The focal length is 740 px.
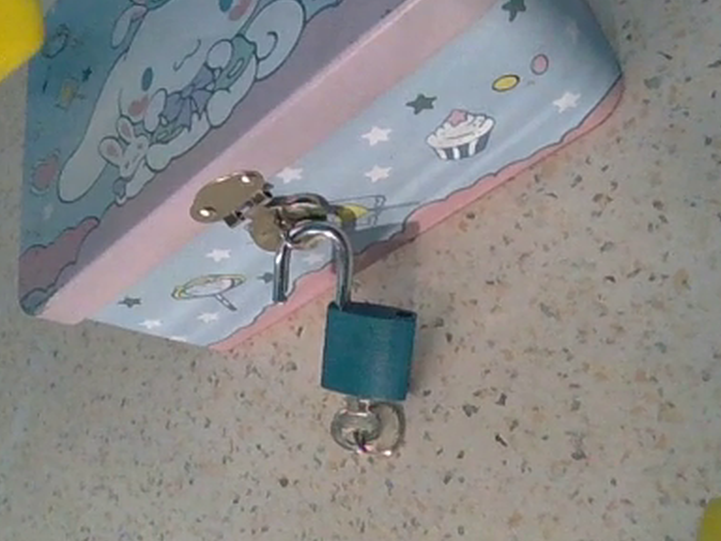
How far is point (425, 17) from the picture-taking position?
0.143 m

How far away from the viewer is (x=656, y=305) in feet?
0.559

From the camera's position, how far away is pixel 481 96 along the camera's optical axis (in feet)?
0.544

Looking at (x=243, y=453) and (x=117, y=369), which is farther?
(x=117, y=369)

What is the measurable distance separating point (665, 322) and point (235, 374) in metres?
0.149

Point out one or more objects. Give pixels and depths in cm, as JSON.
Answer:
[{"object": "padlock", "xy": [367, 346], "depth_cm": 19.7}, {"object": "brass-coloured hasp", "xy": [231, 200], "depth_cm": 18.2}, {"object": "key", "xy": [367, 427], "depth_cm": 21.1}, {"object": "tin box", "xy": [275, 87], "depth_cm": 16.1}]

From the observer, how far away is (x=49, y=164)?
9.18 inches

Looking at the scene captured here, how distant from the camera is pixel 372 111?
163mm

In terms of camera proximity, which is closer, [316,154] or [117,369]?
[316,154]

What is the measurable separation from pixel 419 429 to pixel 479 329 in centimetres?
3.2

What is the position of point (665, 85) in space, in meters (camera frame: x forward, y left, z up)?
(0.183, -0.075, 0.046)

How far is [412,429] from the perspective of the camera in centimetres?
20.5

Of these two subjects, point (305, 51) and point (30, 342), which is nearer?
point (305, 51)

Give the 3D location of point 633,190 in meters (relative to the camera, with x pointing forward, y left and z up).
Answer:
(0.181, -0.066, 0.019)

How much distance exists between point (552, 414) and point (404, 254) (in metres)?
0.068

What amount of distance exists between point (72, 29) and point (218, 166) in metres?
0.118

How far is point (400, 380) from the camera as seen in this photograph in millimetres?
199

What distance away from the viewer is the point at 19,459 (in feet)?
1.153
